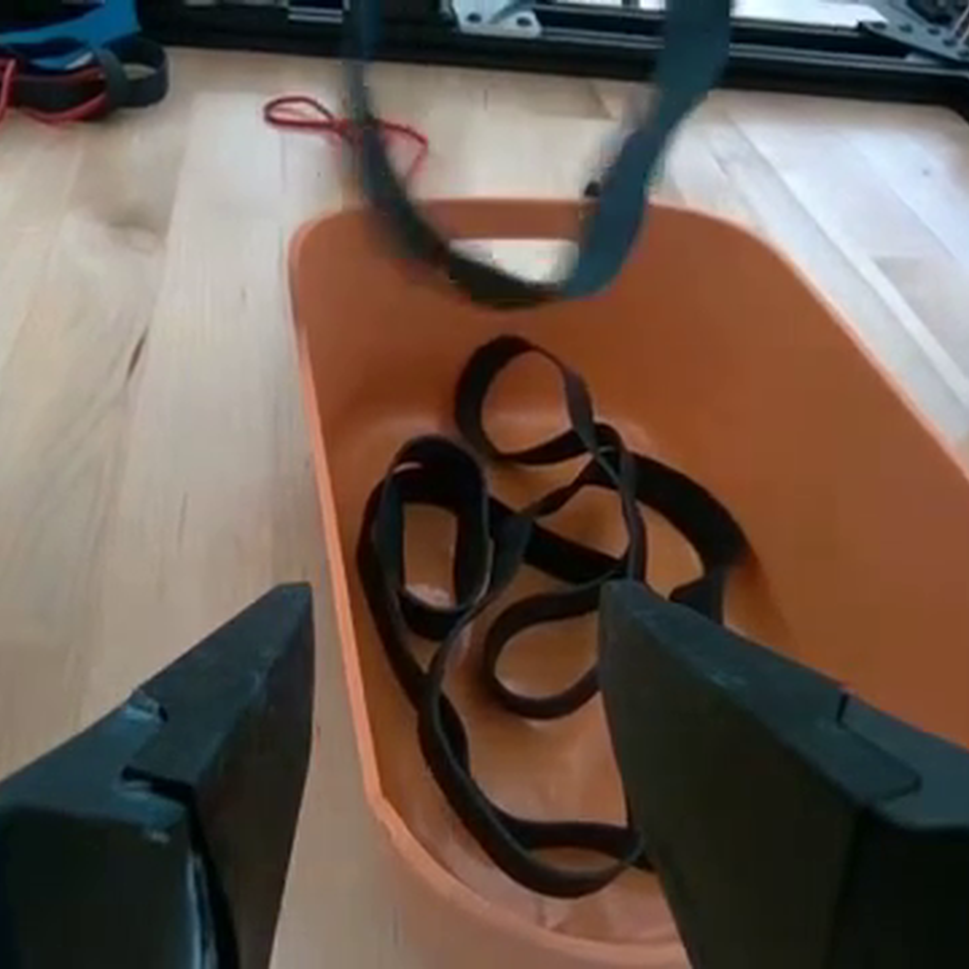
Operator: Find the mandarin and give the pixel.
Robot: I can't find the mandarin in this picture.
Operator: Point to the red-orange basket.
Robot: (798,351)
